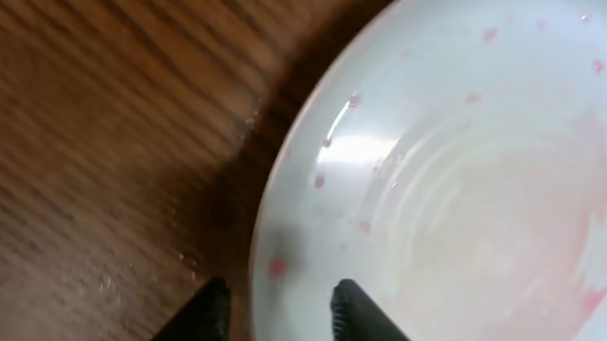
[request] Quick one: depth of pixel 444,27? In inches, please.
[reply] Around 4.3 inches.
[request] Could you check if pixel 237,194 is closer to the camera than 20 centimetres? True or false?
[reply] True.
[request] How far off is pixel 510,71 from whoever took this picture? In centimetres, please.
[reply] 11.9 centimetres or so.
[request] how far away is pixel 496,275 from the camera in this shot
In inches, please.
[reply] About 5.3 inches.
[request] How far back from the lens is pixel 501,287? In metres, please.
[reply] That's 0.137 metres.
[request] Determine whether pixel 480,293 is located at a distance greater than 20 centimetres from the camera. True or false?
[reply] False.
